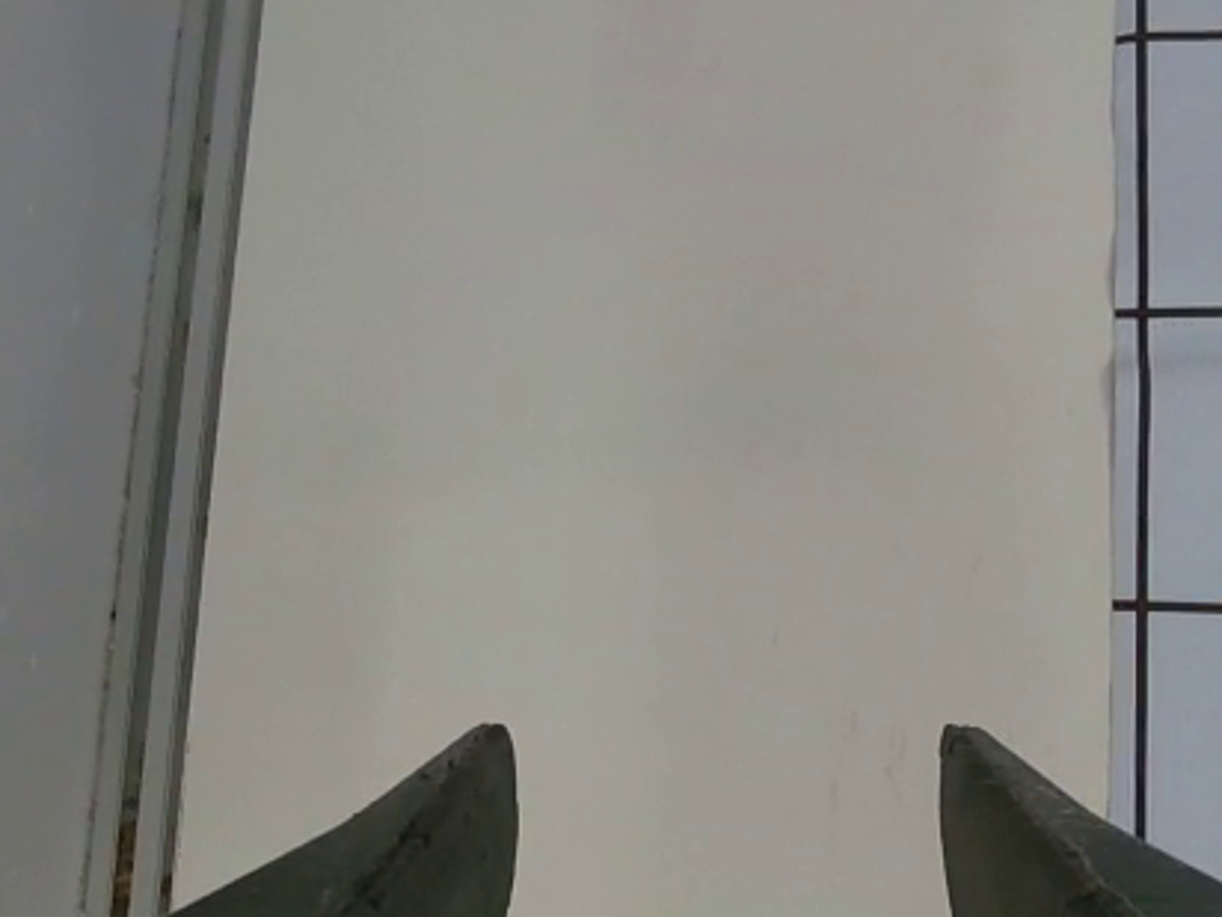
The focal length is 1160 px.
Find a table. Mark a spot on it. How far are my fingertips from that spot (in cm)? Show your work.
Where the fingertips would meet: pixel (724, 758), depth ≈ 14.9 cm
Table: pixel (677, 345), depth ≈ 34.0 cm
Ahead = object depth - fingertip depth = 34.0 - 14.9 = 19.1 cm
Right of the fingertips ≈ -1.7 cm
Down from the fingertips ≈ -9.7 cm
Distance = √(ahead² + right² + down²) = √(19.1² + (-1.7)² + (-9.7)²) = 21.5 cm
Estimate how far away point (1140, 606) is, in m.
0.308
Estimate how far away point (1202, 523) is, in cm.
30.8
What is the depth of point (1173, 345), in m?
0.316
